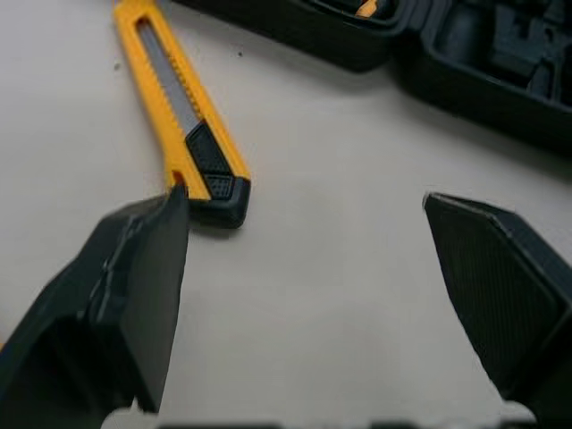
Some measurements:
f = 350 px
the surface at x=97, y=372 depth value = 2.3 in
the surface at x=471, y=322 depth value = 3.0 in
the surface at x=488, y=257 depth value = 2.7 in
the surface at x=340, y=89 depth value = 7.3 in
